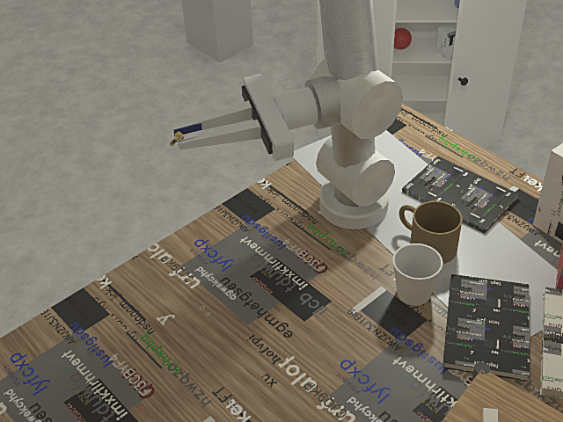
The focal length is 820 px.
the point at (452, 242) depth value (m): 1.41
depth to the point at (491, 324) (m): 1.32
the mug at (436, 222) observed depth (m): 1.48
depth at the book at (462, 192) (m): 1.56
